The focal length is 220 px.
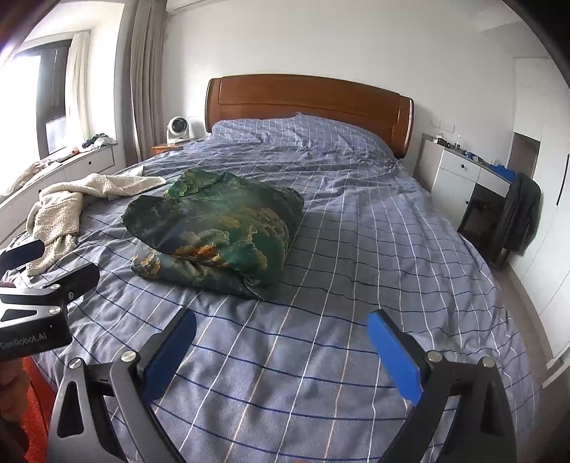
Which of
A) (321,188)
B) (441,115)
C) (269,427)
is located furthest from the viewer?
(441,115)

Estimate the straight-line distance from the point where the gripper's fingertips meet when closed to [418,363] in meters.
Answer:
0.09

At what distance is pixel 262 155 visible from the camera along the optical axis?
1.09m

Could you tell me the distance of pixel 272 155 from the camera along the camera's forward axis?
1.11 metres

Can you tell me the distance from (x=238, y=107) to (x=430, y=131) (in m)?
1.74

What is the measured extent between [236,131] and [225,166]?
0.77 meters

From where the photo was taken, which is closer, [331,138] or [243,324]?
[243,324]

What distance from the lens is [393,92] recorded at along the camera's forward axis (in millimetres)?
1292

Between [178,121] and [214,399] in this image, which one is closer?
[214,399]

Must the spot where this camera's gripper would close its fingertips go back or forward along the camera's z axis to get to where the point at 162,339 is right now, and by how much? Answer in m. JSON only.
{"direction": "back", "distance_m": 0.050}

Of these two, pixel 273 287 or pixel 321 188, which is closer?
pixel 273 287

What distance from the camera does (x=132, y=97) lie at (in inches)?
55.05

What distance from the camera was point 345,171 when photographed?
3.169 feet

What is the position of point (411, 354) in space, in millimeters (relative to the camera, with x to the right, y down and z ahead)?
(52, 43, 68)

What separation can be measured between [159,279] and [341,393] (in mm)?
343

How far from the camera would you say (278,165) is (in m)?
0.93

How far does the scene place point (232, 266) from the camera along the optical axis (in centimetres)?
28.3

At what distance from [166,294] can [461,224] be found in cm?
210.2

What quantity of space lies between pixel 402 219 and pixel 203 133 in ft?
6.92

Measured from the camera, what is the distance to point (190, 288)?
34.0 centimetres

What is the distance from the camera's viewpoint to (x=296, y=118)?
4.806 ft

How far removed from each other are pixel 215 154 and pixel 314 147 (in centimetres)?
62.7

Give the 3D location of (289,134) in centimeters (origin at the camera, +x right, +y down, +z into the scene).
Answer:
(5.6, -77.7, 137.1)

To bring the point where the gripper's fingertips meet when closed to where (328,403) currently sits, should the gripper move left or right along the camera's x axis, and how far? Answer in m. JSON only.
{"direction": "right", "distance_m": 0.054}

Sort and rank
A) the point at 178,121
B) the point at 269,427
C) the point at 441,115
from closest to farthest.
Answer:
the point at 269,427 → the point at 441,115 → the point at 178,121

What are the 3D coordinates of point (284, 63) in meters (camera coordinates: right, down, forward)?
(0.030, -1.583, 1.400)

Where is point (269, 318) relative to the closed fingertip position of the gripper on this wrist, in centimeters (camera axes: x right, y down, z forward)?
(-1.8, 6.7, 17.6)
